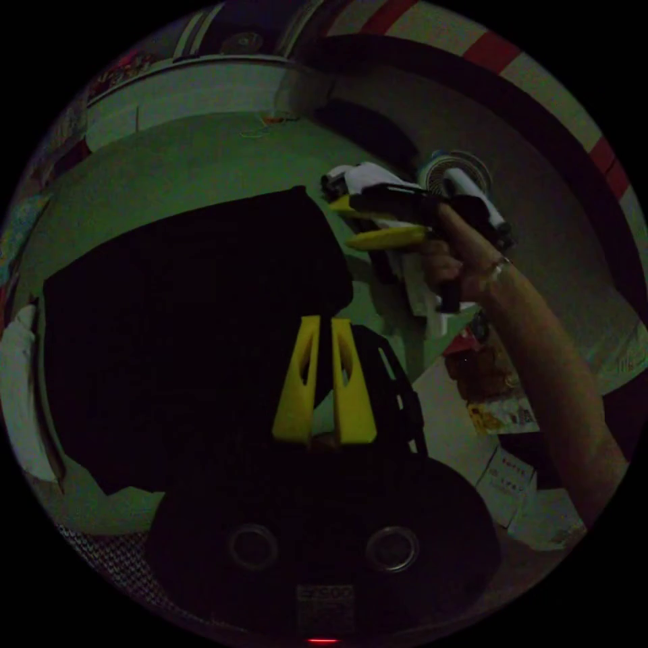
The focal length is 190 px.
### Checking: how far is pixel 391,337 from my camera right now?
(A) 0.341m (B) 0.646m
(A) 0.341m

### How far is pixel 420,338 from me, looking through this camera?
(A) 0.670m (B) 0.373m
(B) 0.373m

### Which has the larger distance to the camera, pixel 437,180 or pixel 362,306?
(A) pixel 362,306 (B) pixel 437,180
(B) pixel 437,180

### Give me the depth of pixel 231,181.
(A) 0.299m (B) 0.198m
(A) 0.299m

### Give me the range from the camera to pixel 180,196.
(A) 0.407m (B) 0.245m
(B) 0.245m

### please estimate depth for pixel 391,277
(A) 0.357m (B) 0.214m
(A) 0.357m

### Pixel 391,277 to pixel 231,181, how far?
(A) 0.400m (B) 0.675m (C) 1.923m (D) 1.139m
(A) 0.400m

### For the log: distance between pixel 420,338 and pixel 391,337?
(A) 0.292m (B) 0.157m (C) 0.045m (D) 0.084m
(D) 0.084m

